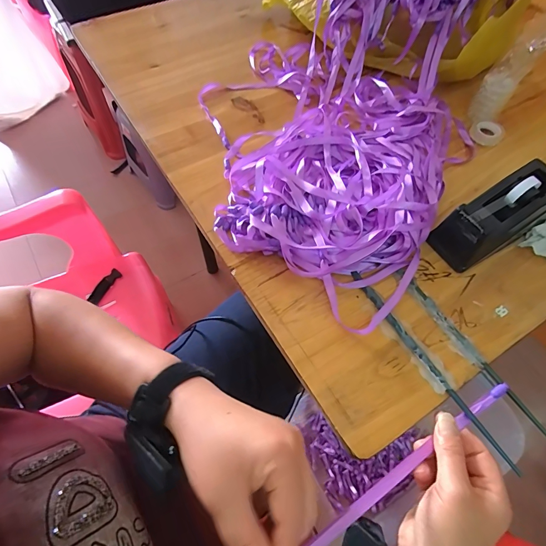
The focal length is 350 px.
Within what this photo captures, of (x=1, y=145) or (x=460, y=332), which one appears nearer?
(x=460, y=332)

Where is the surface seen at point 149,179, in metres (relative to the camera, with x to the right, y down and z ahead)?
(-0.484, -0.366, 1.379)

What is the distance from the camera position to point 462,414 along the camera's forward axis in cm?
33.4

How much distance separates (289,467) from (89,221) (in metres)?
0.766

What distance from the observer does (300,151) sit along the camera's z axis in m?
0.490

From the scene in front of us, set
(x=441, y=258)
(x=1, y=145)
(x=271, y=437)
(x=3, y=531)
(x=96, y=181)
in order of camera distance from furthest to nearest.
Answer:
(x=1, y=145) > (x=96, y=181) > (x=441, y=258) > (x=271, y=437) > (x=3, y=531)

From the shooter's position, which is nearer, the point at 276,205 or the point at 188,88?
the point at 276,205

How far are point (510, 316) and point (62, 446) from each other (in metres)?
0.439

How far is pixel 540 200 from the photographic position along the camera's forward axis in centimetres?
39.0

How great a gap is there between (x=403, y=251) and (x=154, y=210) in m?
1.254

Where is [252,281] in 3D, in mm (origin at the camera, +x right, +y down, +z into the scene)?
(-24, 10, 404)

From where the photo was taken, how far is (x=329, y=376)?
0.349 m

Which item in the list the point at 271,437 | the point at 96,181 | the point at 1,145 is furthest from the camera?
the point at 1,145

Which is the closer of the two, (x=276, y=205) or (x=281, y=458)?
(x=281, y=458)

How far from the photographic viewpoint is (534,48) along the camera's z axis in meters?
0.456

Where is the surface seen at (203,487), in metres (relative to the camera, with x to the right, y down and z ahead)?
(-0.045, 0.139, 0.228)

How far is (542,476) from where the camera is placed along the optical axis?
3.315 feet

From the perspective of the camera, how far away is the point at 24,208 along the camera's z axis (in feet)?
2.497

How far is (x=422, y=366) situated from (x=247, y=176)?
0.307m

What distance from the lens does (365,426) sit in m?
0.328

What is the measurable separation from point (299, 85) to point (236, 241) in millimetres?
316

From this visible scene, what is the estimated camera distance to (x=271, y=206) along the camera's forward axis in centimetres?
42.4

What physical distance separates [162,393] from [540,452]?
1234 millimetres
